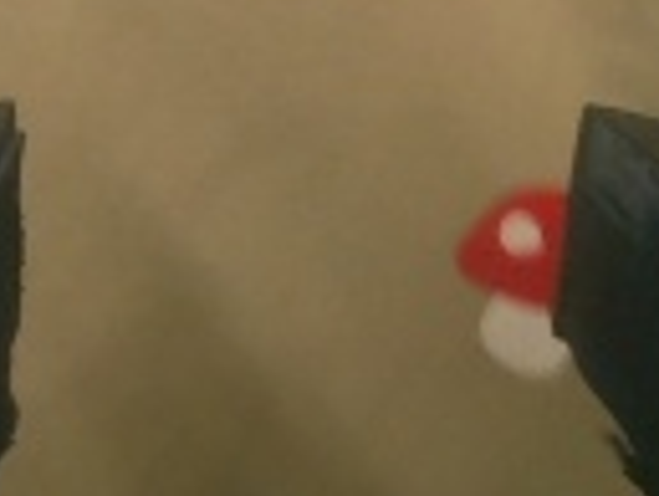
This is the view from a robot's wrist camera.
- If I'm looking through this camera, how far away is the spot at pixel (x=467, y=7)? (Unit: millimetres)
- Close to 176 mm.
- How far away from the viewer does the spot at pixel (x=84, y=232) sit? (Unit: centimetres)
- About 15.7 cm from the camera.
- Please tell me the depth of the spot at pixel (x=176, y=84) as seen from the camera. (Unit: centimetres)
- 16.8 cm or so.
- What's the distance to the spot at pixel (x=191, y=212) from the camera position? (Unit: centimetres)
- Estimated at 15.9 cm.
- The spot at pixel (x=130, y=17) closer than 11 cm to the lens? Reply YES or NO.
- NO.
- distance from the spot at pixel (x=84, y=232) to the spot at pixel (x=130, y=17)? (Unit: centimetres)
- I get 3.8 cm.
